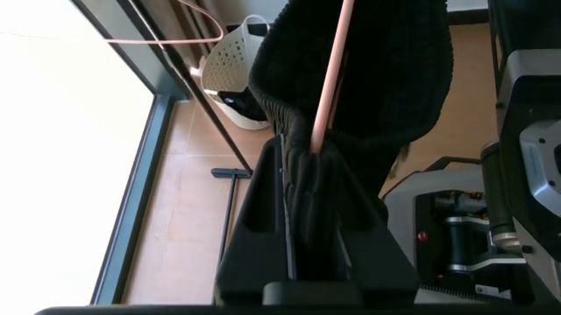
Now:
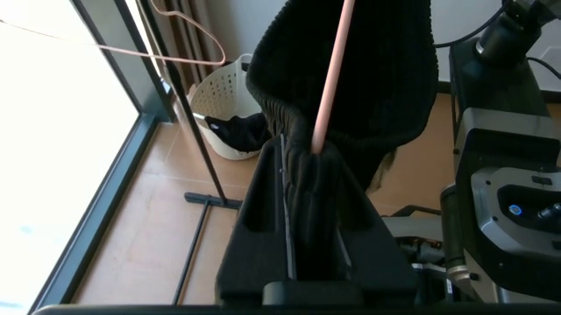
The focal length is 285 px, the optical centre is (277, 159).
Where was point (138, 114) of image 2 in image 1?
[153, 96]
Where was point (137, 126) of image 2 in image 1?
[154, 108]
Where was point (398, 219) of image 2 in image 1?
[432, 173]
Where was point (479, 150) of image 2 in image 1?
[529, 100]
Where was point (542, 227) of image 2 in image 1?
out of view
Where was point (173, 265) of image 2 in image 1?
[212, 239]
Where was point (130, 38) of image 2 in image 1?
[130, 23]
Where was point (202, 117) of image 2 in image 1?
[215, 93]
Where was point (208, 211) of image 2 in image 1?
[236, 184]
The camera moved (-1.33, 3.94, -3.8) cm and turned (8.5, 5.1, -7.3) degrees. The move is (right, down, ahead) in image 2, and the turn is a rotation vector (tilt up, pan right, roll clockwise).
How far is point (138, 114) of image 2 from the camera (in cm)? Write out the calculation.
Match in image 1: (153, 96)
Lens distortion: small
Corrected for the turn = (153, 96) rotated by (-8.5, -5.1, 7.3) degrees = (132, 120)
Disparity in x = 132 - 138 = -6 px, too small to triangulate
Estimated depth ≈ 164.5 cm
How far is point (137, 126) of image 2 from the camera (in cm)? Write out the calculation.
Match in image 1: (154, 108)
Lens distortion: small
Corrected for the turn = (154, 108) rotated by (-8.5, -5.1, 7.3) degrees = (131, 132)
Disparity in x = 131 - 137 = -6 px, too small to triangulate
Estimated depth ≈ 160.2 cm
